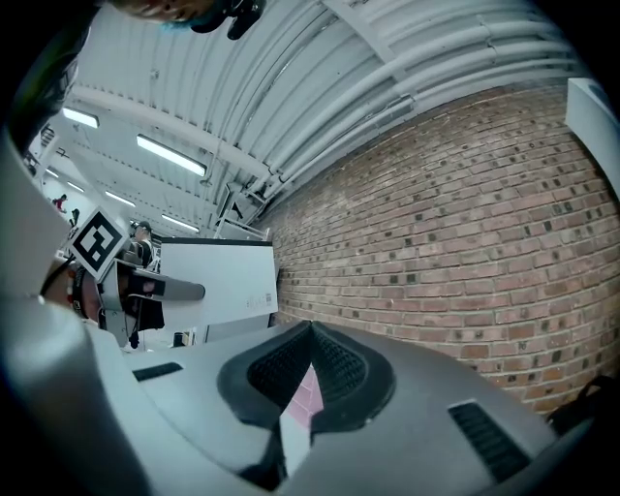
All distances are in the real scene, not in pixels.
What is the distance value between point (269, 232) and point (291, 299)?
4.061 ft

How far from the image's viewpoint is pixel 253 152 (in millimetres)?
1835

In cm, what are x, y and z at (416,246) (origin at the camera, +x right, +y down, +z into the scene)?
(48.8, -0.5, 59.2)

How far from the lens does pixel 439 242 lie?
1.682 ft

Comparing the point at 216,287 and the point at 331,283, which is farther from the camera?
the point at 331,283

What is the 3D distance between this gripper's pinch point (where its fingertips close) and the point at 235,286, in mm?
166

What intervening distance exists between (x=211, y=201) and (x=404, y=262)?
414.1cm

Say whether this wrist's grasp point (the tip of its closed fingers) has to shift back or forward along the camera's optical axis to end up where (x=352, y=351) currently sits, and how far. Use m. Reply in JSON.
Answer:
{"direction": "back", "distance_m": 0.040}

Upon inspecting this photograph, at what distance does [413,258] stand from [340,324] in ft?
1.685

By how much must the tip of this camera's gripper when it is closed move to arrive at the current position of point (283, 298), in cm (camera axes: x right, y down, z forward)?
(-24.0, 41.1, 116.2)

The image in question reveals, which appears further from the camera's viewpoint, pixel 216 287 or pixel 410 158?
pixel 410 158

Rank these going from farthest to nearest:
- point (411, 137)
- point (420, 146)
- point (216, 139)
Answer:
point (216, 139) → point (411, 137) → point (420, 146)

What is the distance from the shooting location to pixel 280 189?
6.149 feet

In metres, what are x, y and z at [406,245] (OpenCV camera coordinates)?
(0.460, -0.010, 0.630)

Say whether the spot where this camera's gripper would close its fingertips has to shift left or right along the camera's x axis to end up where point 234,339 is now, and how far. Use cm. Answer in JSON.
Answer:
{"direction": "left", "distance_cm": 3.9}

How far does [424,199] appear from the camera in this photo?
24.14 inches

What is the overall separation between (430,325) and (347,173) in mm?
1220

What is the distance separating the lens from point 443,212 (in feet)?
1.729

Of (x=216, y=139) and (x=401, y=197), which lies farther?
(x=216, y=139)

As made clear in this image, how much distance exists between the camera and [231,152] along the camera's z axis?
5.584 ft

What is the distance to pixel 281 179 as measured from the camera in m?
1.727

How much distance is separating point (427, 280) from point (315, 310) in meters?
0.688

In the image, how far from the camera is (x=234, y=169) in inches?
84.84

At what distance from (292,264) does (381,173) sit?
104.7 centimetres

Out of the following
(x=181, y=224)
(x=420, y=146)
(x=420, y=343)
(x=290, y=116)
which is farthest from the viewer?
(x=181, y=224)

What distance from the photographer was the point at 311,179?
66.33 inches

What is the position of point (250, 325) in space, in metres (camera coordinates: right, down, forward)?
(-0.507, 0.652, 1.096)
